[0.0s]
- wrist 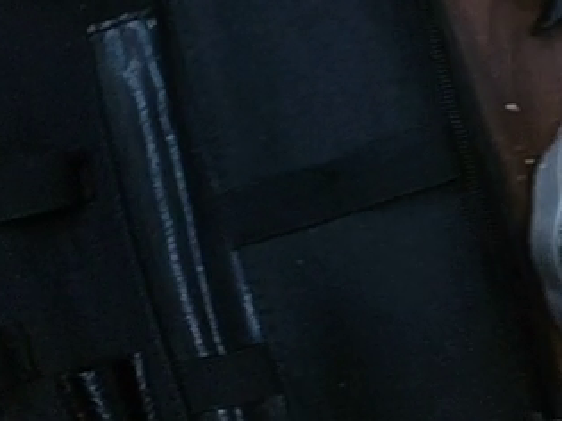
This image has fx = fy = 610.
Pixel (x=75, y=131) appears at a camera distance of 7.2 in.
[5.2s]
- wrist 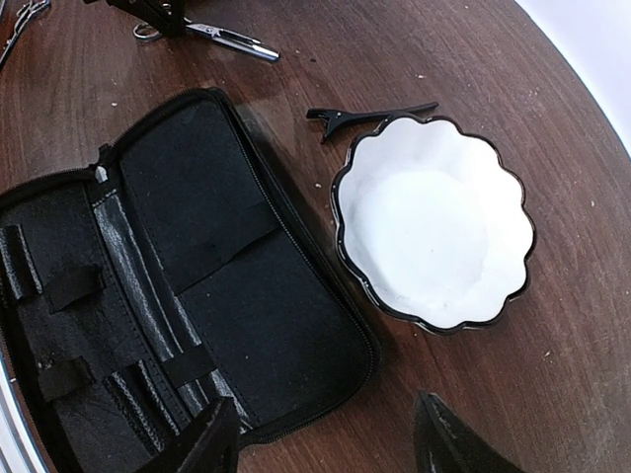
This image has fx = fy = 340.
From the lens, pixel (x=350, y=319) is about 7.2 in away.
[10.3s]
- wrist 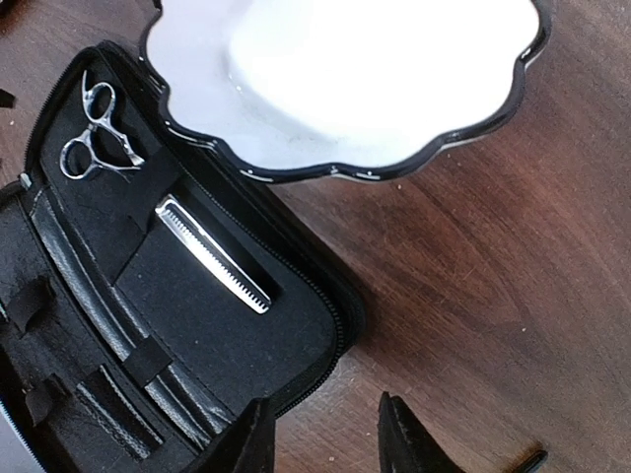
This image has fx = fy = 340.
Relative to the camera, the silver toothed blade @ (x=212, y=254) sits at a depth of 5.2 in.
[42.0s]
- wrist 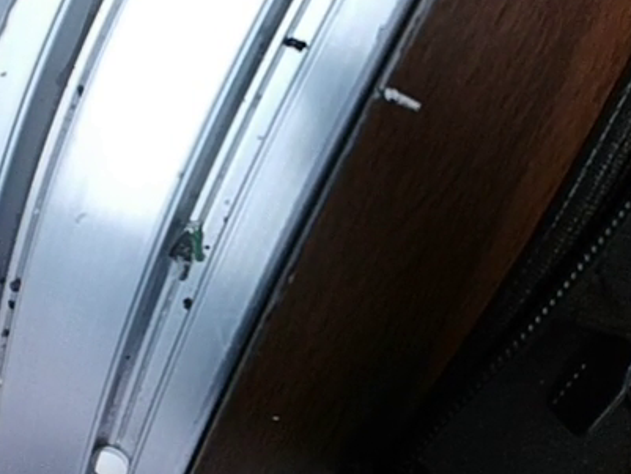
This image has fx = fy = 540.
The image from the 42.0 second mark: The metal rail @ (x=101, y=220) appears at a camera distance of 3.3 in.
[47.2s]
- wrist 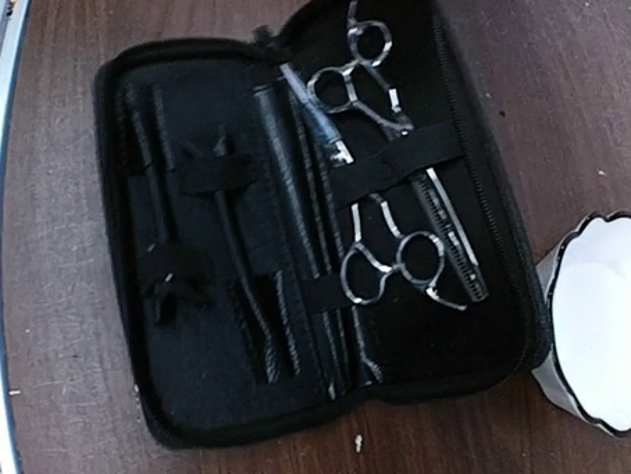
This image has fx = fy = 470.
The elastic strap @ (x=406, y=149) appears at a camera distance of 8.2 in.
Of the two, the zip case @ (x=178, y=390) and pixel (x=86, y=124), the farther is pixel (x=86, y=124).
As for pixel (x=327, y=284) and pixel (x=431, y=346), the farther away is pixel (x=327, y=284).
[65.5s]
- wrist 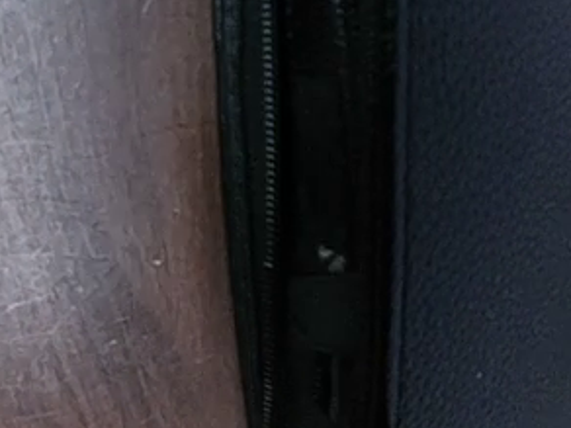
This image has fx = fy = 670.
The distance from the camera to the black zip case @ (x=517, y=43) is 3.8 in.
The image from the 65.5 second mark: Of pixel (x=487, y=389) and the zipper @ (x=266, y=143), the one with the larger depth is the zipper @ (x=266, y=143).
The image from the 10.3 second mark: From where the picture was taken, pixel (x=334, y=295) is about 4.8 in away.
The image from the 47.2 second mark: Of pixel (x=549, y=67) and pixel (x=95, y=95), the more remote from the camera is pixel (x=549, y=67).
